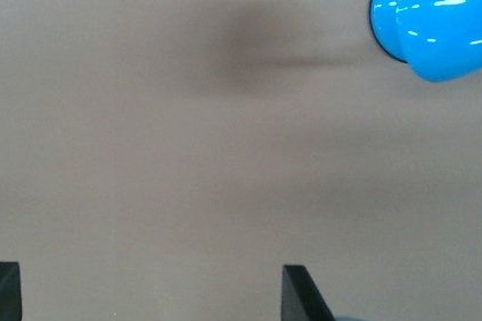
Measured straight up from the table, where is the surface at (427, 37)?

235 millimetres.

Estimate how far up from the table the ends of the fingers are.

430 millimetres.

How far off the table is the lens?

579 millimetres.

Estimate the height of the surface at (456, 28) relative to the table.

251 millimetres.

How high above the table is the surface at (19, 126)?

0 millimetres.

